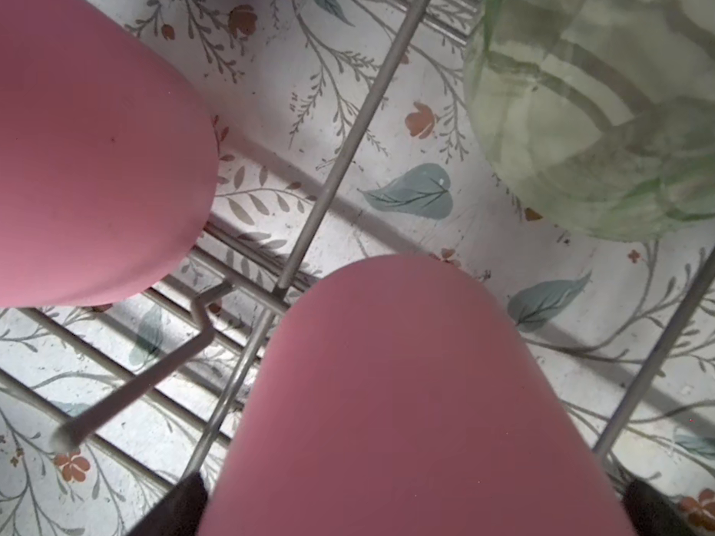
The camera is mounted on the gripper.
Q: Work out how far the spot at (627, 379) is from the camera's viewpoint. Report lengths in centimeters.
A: 18
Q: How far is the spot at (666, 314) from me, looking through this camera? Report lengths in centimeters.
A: 17
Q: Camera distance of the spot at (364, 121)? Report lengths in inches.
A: 6
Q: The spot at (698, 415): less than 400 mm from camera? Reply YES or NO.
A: YES
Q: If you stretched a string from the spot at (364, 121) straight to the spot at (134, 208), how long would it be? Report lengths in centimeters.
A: 7
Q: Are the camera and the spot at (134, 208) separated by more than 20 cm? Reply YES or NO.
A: NO
